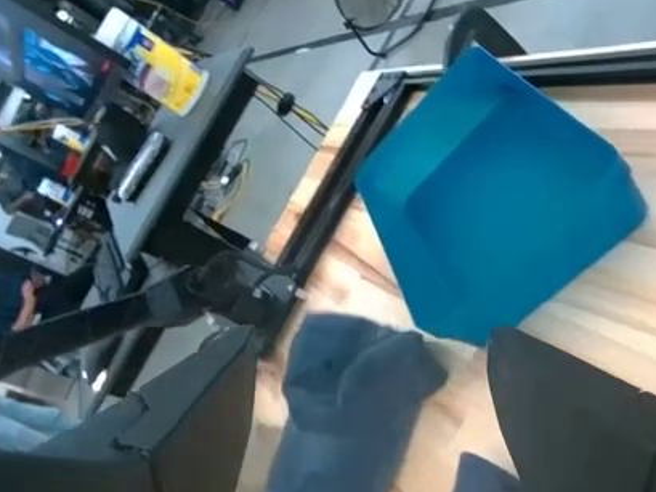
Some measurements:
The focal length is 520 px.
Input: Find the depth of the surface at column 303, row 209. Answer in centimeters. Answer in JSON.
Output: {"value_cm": 75.4}
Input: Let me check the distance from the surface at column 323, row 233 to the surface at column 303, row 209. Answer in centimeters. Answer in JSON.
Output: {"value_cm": 7.2}
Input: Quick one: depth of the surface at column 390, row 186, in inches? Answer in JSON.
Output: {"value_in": 23.2}
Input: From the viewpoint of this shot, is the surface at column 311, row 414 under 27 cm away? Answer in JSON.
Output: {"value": false}
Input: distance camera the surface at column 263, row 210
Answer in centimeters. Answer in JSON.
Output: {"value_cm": 319.0}
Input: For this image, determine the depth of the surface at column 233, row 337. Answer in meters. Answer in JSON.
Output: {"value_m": 0.094}
